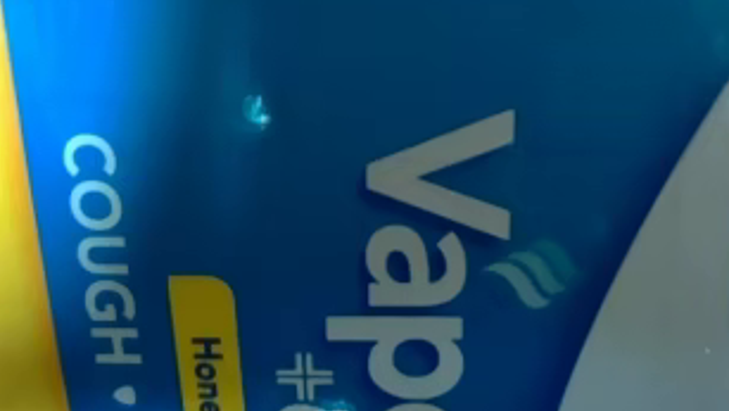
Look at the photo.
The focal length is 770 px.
Tell me the distance from the viewpoint to the surface at (578, 295). Answer in centimeters. Leave out the unit.
6.3

Tell me the distance from the viewpoint to the surface at (271, 314). Answer in centimeters. Leave out the unit.
6.5

Tell me the distance from the viewpoint to the surface at (400, 264). Answer in centimeters. Leave out the unit.
6.3

Tell me the distance from the viewpoint to the surface at (530, 288). Answer in centimeters. Leave out the unit.
6.3

Tell me the distance from the viewpoint to the surface at (39, 352). Answer in centimeters. Leave out the unit.
6.8

Tell me the distance from the viewpoint to the surface at (165, 395). Answer in centimeters. Leave out the unit.
6.9

